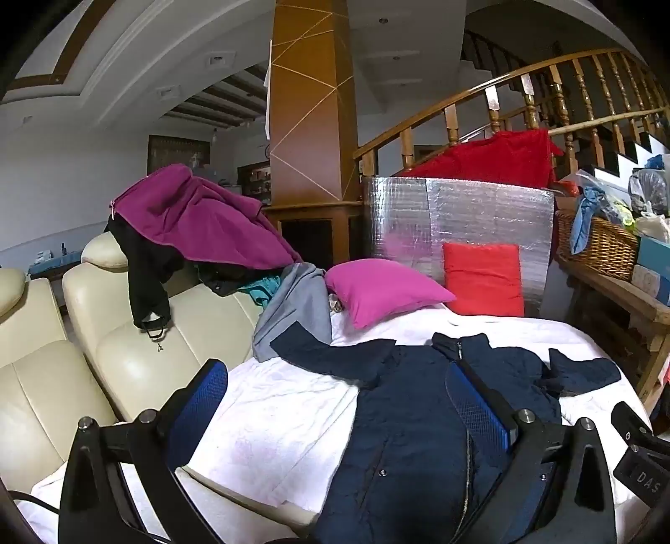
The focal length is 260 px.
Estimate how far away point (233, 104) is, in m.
3.231
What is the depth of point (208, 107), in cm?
305.1
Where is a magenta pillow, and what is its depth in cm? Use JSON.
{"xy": [375, 289], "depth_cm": 82.3}
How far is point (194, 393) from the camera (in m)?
0.080
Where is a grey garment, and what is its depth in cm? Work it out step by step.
Position in the image: (301, 299)
Endpoints: (260, 315), (329, 304)
Span in pixels = √((329 − 260)² + (315 − 304)²) = 70 px
Actual span ≈ 24.2 cm
Distance = focal length × actual span ÷ span in pixels = 260 × 24.2 ÷ 70 = 89.9 cm
